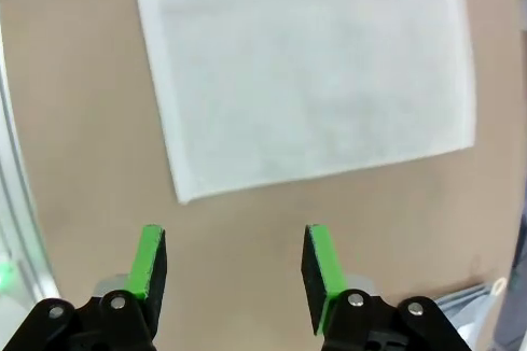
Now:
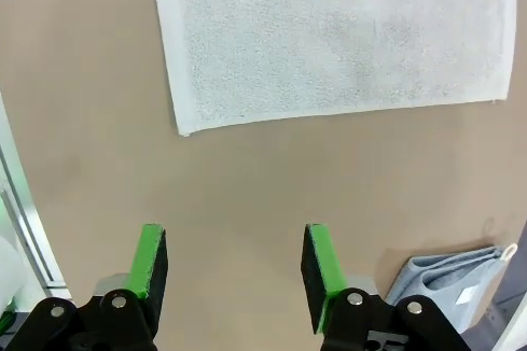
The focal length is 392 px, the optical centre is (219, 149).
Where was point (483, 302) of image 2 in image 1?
[482, 339]
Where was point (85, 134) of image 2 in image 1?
[98, 202]
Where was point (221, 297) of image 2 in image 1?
[225, 350]
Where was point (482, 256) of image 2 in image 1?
[472, 294]
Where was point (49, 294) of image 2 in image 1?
out of view
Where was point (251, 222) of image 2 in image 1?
[248, 277]
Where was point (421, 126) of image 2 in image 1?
[396, 179]
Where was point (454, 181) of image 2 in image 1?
[434, 226]
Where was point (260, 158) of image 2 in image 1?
[252, 219]
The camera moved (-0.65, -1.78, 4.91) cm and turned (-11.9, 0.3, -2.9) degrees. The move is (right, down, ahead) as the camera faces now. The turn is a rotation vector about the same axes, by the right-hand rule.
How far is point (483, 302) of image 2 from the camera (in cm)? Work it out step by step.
Same point in image 1: (482, 339)
Lens distortion: too large to triangulate
Depth by eye ≈ 48.9 cm
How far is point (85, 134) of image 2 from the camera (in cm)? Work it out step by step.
Same point in image 1: (98, 202)
Lens distortion: too large to triangulate
Depth by eye ≈ 31.4 cm
